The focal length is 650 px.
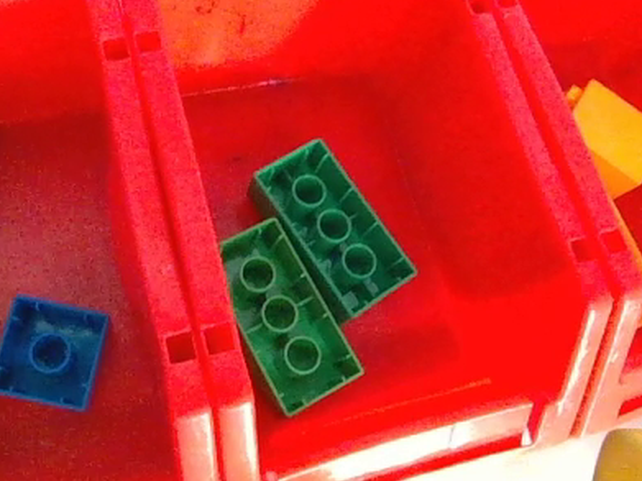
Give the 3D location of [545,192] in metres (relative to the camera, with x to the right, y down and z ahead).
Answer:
(0.068, -0.015, 0.202)

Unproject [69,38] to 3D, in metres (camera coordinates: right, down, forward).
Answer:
(-0.084, -0.067, 0.207)

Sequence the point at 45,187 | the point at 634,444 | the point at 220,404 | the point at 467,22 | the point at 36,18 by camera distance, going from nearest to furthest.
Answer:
the point at 634,444, the point at 220,404, the point at 36,18, the point at 467,22, the point at 45,187

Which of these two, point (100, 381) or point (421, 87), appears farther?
point (421, 87)

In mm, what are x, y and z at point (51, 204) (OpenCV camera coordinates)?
(-103, -14, 239)

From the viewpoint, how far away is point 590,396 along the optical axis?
0.218 metres

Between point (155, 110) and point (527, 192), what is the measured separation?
0.117 meters

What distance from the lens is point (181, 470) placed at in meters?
0.169

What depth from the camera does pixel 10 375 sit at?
0.663ft

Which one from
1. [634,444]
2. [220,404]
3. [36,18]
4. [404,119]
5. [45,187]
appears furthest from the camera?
[404,119]

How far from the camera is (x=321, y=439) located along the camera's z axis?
21.1 centimetres

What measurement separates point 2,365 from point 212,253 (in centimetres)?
8.7

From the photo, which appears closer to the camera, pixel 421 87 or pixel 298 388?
pixel 298 388

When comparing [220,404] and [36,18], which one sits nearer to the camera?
[220,404]

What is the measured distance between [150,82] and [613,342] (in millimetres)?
159

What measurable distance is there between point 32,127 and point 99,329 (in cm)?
9.0

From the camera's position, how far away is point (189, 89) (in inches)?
10.28

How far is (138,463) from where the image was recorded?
0.719 ft

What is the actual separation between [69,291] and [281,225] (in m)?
0.081

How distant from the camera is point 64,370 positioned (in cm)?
20.3

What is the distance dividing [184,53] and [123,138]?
74 millimetres

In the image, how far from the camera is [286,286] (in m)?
0.235

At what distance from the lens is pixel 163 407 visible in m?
0.200
